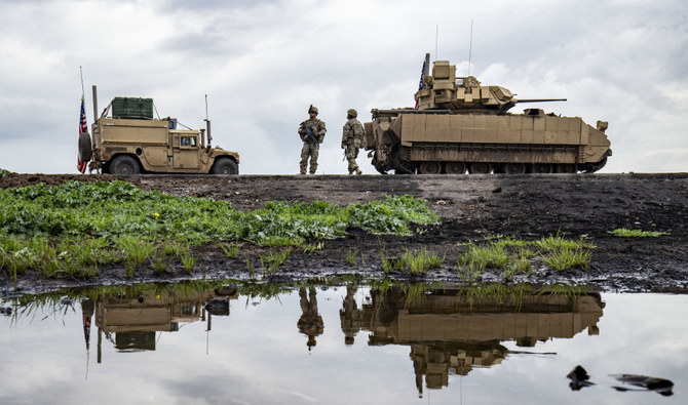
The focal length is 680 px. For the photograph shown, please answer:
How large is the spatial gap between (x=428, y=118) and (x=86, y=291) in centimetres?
1906

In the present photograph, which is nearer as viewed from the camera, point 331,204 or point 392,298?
point 392,298

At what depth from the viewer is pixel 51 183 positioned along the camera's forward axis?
1516 cm

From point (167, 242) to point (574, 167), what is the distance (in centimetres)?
2095

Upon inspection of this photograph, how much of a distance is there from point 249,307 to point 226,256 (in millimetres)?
2812

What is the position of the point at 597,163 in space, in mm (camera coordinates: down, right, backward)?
(-1531, 9932, -26672)

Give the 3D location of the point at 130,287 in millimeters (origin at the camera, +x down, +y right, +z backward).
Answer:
(848, -2120, -6762)

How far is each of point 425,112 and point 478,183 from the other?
9662mm

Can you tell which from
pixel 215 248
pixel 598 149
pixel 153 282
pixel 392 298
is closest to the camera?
pixel 392 298

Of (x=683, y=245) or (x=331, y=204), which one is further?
(x=331, y=204)

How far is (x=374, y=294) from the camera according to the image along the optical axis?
6.29 meters

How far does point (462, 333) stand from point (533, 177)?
1318cm

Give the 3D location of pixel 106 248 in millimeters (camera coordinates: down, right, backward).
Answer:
(586, -3016, -8625)

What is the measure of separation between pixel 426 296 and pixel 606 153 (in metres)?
22.5

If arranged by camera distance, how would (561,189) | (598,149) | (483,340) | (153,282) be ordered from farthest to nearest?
1. (598,149)
2. (561,189)
3. (153,282)
4. (483,340)

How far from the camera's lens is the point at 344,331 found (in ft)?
15.4

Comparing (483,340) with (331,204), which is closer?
(483,340)

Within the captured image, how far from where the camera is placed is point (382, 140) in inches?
969

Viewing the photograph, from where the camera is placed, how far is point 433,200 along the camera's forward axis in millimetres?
13883

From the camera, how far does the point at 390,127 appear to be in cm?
2464

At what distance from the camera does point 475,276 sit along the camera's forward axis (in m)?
7.27

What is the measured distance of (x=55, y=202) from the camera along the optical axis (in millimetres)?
11914

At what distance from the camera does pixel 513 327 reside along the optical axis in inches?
189
